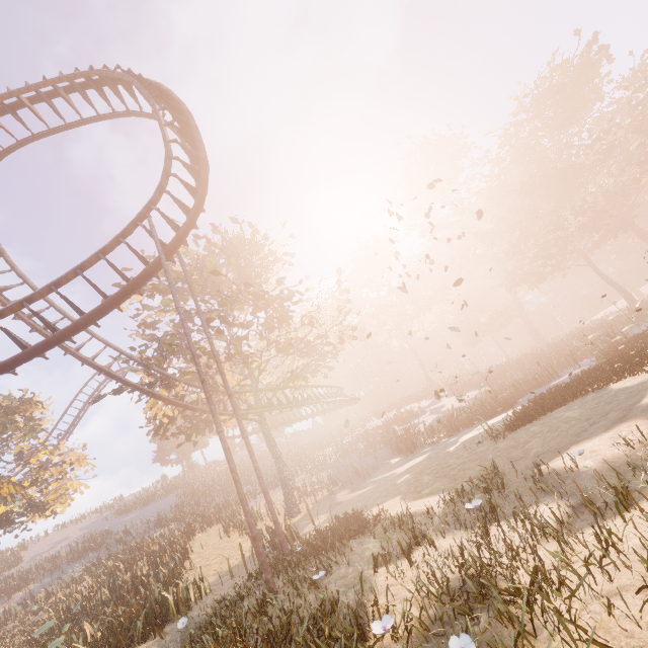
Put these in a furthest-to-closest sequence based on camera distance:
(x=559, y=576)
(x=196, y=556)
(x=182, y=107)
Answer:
(x=196, y=556) > (x=182, y=107) > (x=559, y=576)

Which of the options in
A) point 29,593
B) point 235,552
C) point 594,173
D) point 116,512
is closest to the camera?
point 235,552

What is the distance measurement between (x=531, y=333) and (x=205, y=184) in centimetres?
5614

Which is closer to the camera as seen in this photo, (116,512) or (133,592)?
(133,592)

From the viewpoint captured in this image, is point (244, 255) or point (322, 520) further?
point (244, 255)

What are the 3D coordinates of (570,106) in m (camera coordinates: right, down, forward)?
(34.22, -30.14, 44.97)

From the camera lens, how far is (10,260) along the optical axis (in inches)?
667

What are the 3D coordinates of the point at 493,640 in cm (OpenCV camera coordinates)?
(174, 324, 332)

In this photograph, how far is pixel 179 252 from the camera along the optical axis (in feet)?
43.5

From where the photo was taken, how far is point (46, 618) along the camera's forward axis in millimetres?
19547

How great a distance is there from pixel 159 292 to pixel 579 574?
22.4m

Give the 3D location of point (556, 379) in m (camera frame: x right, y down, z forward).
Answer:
(16.19, 3.85, 22.58)

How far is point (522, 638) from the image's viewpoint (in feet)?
9.62

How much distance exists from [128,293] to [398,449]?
19228 millimetres

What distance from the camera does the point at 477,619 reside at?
11.2ft

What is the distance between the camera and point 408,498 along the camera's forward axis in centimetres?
998

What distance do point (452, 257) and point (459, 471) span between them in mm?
43726

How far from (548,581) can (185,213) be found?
45.8ft

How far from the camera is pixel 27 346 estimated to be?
10.0 m

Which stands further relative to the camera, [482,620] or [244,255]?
[244,255]

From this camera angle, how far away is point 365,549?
7.17 metres

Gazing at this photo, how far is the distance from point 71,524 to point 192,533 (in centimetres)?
4286

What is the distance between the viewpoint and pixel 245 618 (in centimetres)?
650
